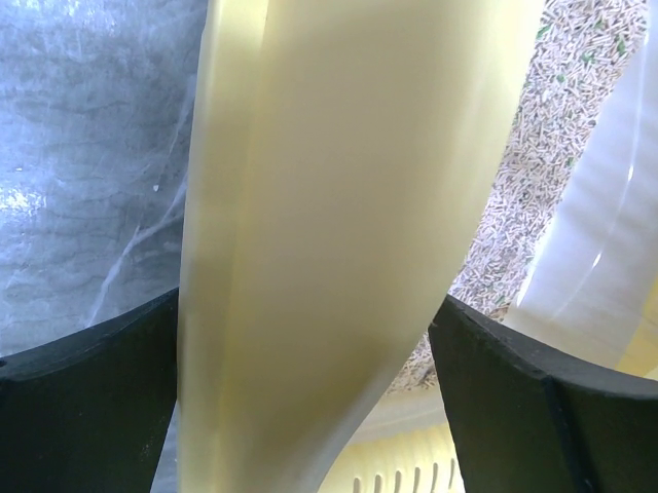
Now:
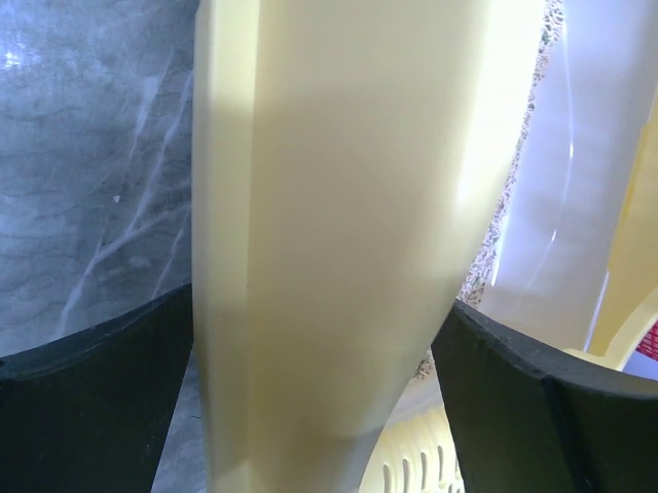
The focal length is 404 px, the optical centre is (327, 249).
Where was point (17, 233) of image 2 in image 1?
[67, 214]
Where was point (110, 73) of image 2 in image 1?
[157, 70]
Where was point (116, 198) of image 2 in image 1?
[155, 187]
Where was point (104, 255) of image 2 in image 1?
[141, 238]
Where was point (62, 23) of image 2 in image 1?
[116, 23]
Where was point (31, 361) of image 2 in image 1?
on the gripper
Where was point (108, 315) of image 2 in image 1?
[141, 292]
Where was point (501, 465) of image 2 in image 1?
on the gripper
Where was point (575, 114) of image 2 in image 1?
[643, 128]
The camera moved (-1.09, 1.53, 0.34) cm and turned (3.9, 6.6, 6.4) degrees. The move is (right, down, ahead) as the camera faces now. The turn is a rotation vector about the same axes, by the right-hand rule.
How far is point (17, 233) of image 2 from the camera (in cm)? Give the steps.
Match in image 1: (67, 214)
Lens distortion: small
Without the rotation = (67, 214) rotated by (-3.9, -6.6, -6.4) degrees = (-5, 274)
Shift in y = 274 - 233 = 41 px
Pixels from centre = 274 - 249 = 25 px
Depth = (focal length * move down - pixels from centre * move ahead) / shift = (404 * 1.53 - 25 * 0.34) / 41 = (618.12 - 8.5) / 41 = 609.62 / 41 = 14.9 cm
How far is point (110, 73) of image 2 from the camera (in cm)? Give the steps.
Match in image 1: (157, 70)
Lens distortion: small
Without the rotation = (157, 70) rotated by (-3.9, -6.6, -6.4) degrees = (86, 115)
Shift in y = 115 - 73 = 42 px
Pixels from centre = 115 - 249 = -134 px
Depth = (focal length * move down - pixels from centre * move ahead) / shift = (404 * 1.53 - (-134) * 0.34) / 42 = (618.12 - (-45.56)) / 42 = 663.68 / 42 = 15.8 cm
